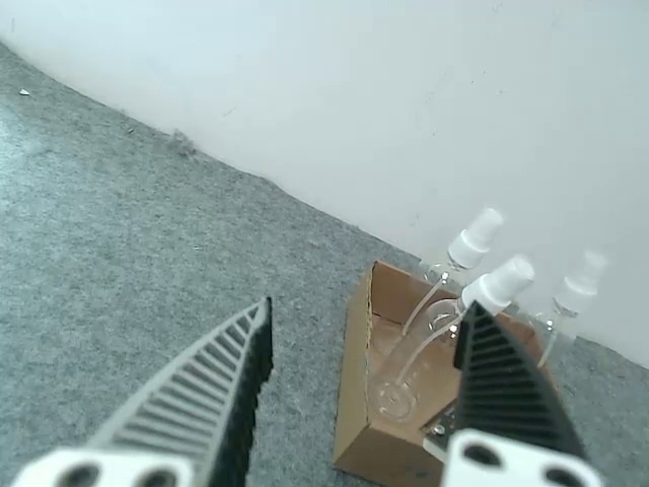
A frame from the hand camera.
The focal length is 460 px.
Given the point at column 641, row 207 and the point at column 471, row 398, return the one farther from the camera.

The point at column 641, row 207.

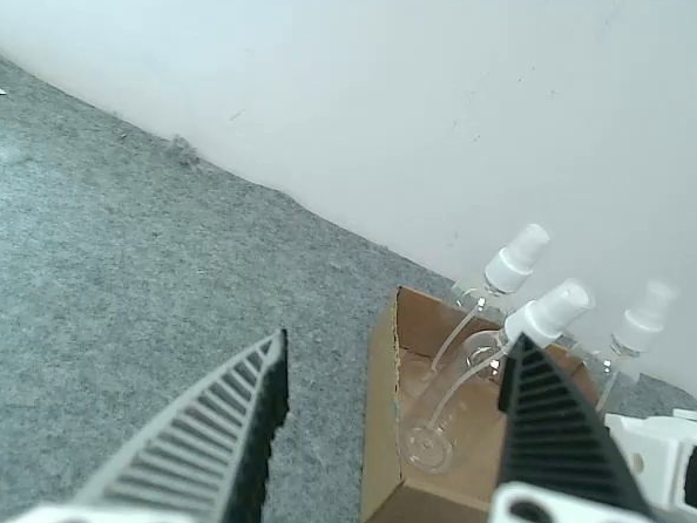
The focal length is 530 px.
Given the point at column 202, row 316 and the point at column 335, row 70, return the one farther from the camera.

The point at column 335, row 70.

